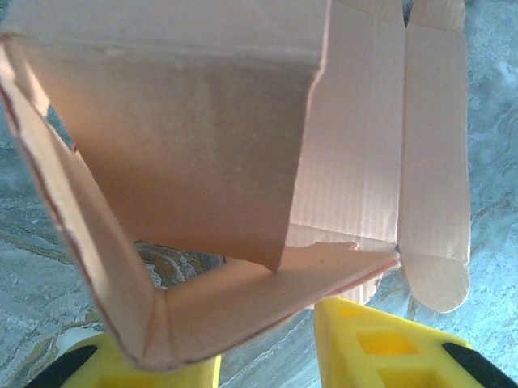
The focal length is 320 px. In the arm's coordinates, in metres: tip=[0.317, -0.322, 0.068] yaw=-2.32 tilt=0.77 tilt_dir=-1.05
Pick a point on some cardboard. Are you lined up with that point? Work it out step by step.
Cardboard: pixel (283, 137)
Spot straight below the gripper: (236, 304)
Offset right in the image ≈ -0.011 m (measured parallel to the ground, though from here the point appears right of the landing spot)
Offset up in the image ≈ 0.032 m
Image right, in the arm's axes = (cos(yaw), sin(yaw)) = (cos(-2.32), sin(-2.32)) = (-0.681, -0.732)
Image up, in the arm's axes = (-sin(yaw), cos(yaw)) = (0.732, -0.681)
Move = offset right × image right + offset up × image up = -0.011 × (-0.681, -0.732) + 0.032 × (0.732, -0.681) = (0.031, -0.014) m
Goal = tip + move = (0.317, -0.322) + (0.031, -0.014) = (0.348, -0.336) m
Distance to move = √(0.031² + (-0.014)²) = 0.034 m
Lined up (within 0.02 m)? 0.034 ≥ 0.02, so no
